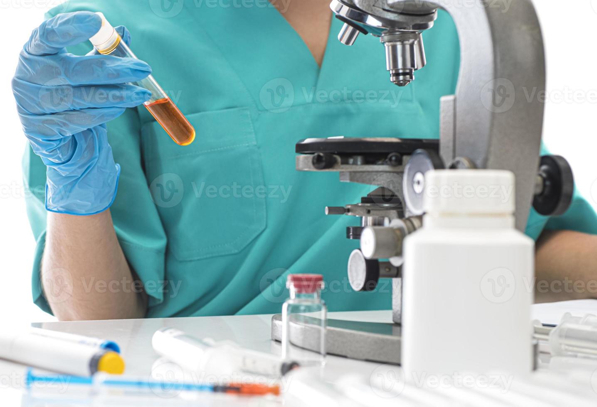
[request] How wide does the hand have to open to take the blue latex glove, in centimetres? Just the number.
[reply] 10.1
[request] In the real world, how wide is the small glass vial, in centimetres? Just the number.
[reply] 2.8
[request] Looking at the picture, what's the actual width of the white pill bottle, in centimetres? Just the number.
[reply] 6.2
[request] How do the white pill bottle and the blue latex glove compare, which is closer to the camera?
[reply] white pill bottle
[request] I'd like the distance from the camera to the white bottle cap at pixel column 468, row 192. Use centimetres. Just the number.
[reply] 45.9
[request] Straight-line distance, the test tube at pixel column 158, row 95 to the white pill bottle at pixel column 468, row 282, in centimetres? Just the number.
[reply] 37.3
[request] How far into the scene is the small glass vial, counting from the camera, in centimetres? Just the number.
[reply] 64.0
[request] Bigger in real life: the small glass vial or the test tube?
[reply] test tube
